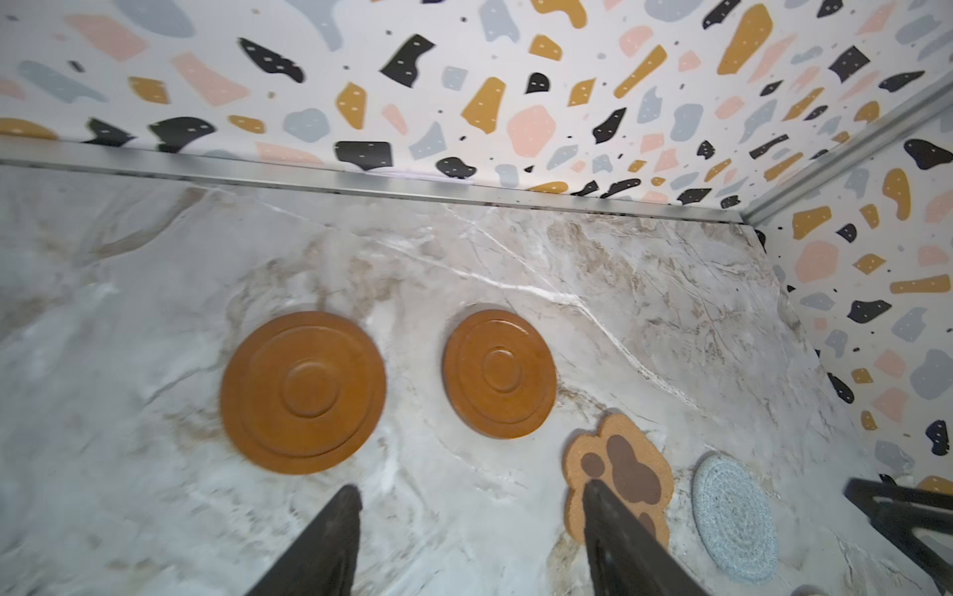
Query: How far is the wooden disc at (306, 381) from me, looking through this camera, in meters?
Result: From the lens, the wooden disc at (306, 381) is about 0.243 meters away.
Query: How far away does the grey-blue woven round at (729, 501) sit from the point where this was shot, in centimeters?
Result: Measured from the camera, the grey-blue woven round at (729, 501) is 33.8 centimeters away.
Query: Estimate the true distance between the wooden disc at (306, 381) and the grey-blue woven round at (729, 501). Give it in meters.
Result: The straight-line distance between the wooden disc at (306, 381) and the grey-blue woven round at (729, 501) is 0.416 meters.
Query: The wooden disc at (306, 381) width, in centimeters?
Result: For the wooden disc at (306, 381), the width is 10.7 centimeters.
